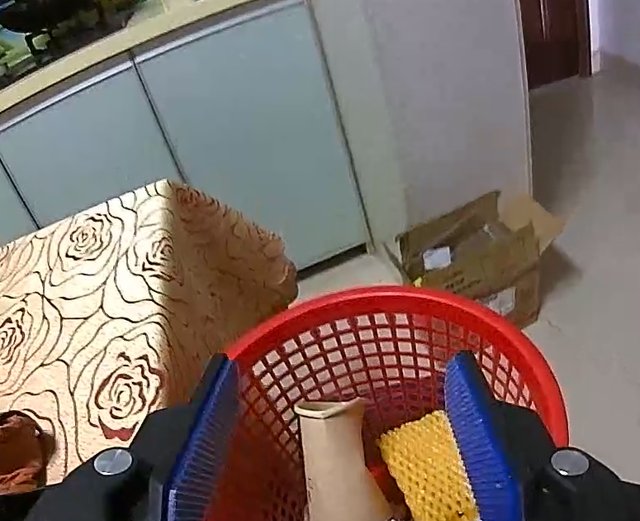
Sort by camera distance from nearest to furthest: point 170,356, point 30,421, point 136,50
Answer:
point 30,421, point 170,356, point 136,50

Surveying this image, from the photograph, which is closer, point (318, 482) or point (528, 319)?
point (318, 482)

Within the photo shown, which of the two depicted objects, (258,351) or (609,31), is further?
(609,31)

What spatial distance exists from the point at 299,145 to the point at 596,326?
797 millimetres

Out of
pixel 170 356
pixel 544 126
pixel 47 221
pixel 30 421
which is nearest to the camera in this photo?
pixel 30 421

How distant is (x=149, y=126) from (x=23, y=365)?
773 millimetres

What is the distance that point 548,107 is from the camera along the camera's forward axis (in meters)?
1.803

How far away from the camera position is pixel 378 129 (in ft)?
3.092

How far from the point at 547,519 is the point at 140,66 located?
3.452 ft

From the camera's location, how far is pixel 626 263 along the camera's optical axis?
3.664ft

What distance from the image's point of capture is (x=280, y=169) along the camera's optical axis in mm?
1171

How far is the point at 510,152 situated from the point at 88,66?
898mm

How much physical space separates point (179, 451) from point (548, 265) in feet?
4.134

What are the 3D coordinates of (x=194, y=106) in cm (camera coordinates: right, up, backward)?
(-26.8, 32.4, -102.3)

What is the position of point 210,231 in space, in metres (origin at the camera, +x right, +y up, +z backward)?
(-0.123, 0.032, -0.563)

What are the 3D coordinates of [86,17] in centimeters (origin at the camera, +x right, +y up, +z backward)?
(-60.1, 60.6, -108.8)

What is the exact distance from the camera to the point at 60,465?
264mm

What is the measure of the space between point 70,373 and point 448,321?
260 mm

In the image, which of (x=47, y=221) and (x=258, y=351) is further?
(x=47, y=221)

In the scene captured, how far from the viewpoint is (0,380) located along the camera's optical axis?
0.337 meters

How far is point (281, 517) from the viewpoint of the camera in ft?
1.058

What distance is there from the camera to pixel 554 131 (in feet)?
5.444

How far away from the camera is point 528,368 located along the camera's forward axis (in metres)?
0.248
